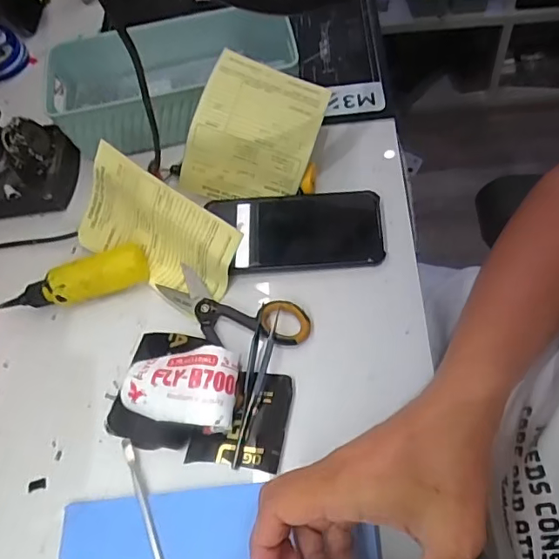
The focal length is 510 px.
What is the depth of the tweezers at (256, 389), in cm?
40.9
